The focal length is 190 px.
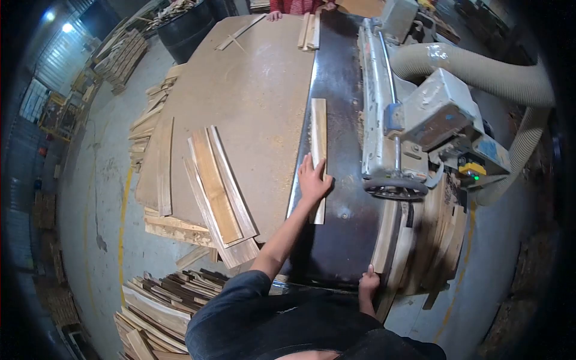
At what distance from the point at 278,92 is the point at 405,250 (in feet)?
2.757

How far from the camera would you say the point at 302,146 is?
0.697 meters

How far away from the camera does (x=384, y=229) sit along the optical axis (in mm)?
599

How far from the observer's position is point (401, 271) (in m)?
0.522

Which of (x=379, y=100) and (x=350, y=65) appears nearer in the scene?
(x=379, y=100)

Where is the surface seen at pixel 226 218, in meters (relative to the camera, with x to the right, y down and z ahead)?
(-0.209, 0.138, 0.634)

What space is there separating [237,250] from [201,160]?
0.380 m

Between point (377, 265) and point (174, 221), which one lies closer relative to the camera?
point (377, 265)

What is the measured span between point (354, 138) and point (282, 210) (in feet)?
1.307

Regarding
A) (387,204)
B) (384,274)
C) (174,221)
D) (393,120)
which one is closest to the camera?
(393,120)

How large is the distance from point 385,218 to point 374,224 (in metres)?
0.053

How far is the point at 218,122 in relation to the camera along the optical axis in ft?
2.516

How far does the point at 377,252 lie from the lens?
58.1 cm

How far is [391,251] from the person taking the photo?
22.17 inches

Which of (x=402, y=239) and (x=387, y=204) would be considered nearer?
(x=402, y=239)

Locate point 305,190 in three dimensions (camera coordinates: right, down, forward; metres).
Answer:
(0.072, 0.034, 0.611)

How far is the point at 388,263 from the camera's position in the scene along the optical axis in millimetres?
549

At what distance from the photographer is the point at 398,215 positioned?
1.886 feet

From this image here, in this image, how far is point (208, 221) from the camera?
66.1cm

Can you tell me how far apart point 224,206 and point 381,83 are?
29.79 inches

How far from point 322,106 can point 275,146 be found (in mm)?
253

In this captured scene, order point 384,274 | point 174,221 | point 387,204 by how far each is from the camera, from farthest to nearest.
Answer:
1. point 174,221
2. point 387,204
3. point 384,274

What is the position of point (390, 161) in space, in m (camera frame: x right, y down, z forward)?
(0.328, -0.059, 0.502)
